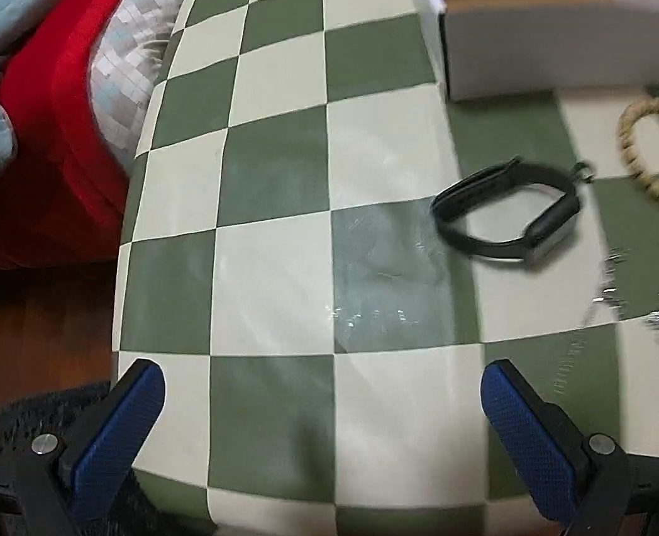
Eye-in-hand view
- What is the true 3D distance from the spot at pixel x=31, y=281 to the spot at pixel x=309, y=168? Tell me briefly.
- Roughly 45.7 in in a straight line.
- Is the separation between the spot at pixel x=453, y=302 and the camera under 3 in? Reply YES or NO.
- NO
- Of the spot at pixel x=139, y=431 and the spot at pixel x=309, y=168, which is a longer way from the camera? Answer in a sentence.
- The spot at pixel x=309, y=168 lies farther out.
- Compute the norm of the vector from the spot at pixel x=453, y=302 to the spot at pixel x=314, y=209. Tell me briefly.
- Straight line: 3.7 in.
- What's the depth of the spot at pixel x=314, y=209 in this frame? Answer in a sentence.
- I'd say 8.7 in.
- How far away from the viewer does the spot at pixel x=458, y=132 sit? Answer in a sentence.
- Its depth is about 8.2 in.
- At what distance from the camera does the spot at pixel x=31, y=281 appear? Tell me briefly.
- Around 37.0 in.
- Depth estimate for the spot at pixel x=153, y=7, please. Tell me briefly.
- Around 14.6 in.
